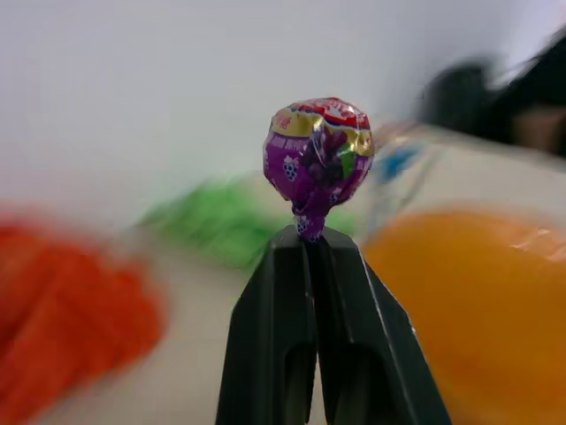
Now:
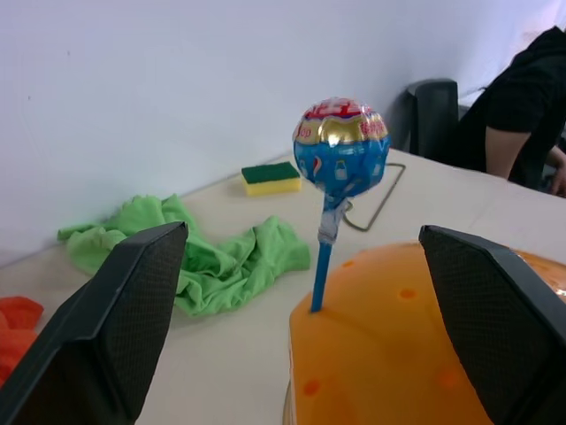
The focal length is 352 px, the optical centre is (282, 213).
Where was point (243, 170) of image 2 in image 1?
hidden
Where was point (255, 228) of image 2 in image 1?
hidden
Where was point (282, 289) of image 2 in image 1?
hidden
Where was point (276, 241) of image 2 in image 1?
hidden
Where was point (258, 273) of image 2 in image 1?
hidden
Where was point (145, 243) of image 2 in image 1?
on the gripper
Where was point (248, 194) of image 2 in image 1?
hidden
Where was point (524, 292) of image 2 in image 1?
on the gripper
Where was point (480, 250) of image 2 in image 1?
on the gripper
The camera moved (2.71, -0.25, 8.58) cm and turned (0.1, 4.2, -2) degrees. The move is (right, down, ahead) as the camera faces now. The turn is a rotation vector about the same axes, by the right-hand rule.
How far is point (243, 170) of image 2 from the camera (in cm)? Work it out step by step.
Match in image 1: hidden, so can't triangulate
Depth by eye ≈ 65.6 cm
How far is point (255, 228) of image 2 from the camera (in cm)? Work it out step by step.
Match in image 1: hidden, so can't triangulate
Depth by eye ≈ 51.7 cm
